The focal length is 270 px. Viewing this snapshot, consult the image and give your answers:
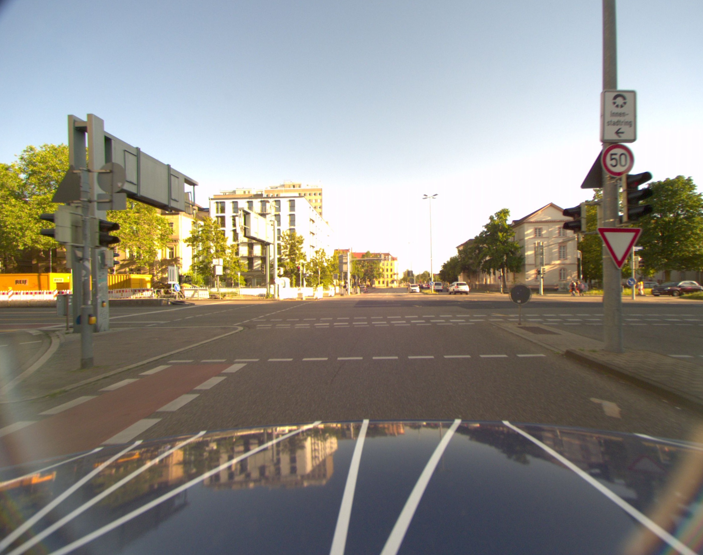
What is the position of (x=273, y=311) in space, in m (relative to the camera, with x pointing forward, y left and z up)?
(16.00, 4.51, -1.99)

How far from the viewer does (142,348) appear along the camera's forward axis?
7706 millimetres

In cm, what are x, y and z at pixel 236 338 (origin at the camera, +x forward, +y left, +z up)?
(866, 357, -191)

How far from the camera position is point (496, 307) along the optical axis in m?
15.8

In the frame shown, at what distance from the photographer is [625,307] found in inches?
584

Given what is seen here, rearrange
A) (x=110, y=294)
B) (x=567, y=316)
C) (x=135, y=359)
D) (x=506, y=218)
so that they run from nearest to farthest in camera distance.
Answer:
1. (x=135, y=359)
2. (x=567, y=316)
3. (x=110, y=294)
4. (x=506, y=218)

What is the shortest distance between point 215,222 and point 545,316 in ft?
149

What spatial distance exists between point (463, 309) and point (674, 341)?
8937 millimetres

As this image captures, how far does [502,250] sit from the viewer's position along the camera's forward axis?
4758cm

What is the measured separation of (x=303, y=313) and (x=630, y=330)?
13.1 m

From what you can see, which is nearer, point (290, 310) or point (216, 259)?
point (290, 310)

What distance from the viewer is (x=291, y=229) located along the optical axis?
5297cm

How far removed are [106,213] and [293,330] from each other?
571 centimetres

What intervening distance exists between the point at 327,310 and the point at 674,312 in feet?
57.4

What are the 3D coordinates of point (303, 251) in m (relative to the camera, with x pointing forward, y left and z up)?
(52.67, 9.17, 4.91)

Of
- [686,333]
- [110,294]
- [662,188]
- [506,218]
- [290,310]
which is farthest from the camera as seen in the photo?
[506,218]

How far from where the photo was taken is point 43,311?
19.2 meters

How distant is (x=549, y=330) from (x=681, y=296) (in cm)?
2186

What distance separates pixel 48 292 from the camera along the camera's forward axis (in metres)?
27.2

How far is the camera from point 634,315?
1157 cm

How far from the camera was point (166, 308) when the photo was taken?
19.6 metres

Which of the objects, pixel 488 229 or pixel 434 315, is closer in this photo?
pixel 434 315

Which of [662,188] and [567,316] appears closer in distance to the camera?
[567,316]
